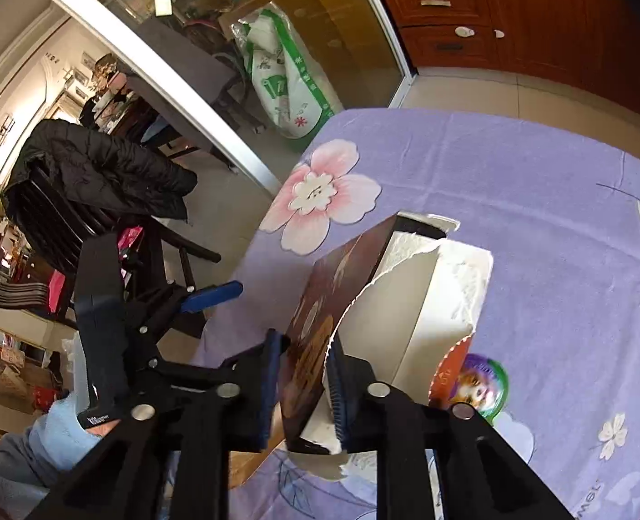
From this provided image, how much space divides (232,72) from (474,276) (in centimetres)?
143.5

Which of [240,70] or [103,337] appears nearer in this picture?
[103,337]

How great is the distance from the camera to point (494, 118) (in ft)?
0.859

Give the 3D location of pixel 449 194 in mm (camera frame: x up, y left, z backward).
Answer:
(65, -130, -253)

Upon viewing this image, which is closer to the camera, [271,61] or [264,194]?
[264,194]

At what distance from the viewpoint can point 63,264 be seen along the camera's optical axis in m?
0.697

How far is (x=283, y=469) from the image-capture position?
0.202 metres

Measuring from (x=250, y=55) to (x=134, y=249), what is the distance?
838 millimetres

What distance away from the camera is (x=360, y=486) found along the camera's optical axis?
0.171m

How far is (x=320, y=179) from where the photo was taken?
344 mm

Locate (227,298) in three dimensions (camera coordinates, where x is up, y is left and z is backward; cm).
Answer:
(-3.6, 8.8, -25.4)

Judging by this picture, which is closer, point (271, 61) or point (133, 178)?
point (133, 178)

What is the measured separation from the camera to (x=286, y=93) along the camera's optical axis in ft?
2.996

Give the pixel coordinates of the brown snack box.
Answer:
[332, 311]

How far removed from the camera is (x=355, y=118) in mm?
368

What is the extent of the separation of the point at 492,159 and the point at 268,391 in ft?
0.986

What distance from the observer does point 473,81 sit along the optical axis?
0.930 metres

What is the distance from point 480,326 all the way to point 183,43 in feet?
4.652
